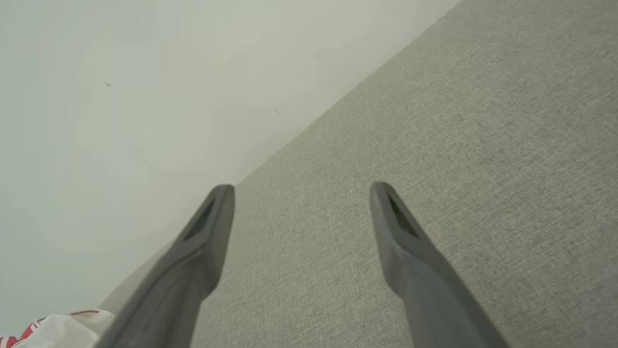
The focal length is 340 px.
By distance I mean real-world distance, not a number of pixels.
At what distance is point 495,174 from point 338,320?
133 mm

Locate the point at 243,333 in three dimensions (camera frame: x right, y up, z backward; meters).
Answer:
(-0.052, -0.127, -0.266)

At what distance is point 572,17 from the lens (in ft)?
0.795

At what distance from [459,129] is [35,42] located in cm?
69.1

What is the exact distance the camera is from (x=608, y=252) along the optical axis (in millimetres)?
142

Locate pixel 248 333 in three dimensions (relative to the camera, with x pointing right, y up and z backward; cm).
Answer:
(-4.7, -12.5, -26.1)

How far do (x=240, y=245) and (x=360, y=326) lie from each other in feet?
0.623

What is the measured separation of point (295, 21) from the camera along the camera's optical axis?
572 mm

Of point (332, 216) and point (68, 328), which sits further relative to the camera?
point (68, 328)

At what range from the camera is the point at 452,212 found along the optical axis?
20.6 centimetres

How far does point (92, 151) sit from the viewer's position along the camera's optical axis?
68.3 cm

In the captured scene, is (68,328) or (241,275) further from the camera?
(68,328)

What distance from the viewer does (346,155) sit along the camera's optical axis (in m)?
0.329

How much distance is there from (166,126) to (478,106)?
57.5 cm

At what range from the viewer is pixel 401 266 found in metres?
0.082

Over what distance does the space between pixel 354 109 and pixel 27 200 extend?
2.522 feet

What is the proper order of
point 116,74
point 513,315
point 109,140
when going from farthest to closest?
1. point 109,140
2. point 116,74
3. point 513,315

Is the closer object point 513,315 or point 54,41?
point 513,315

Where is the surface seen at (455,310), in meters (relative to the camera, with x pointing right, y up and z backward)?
(0.030, -0.027, -0.066)

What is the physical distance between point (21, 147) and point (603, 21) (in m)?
0.900

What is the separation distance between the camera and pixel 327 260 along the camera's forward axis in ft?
0.827

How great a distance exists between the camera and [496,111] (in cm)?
23.3

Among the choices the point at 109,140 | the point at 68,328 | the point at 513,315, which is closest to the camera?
the point at 513,315
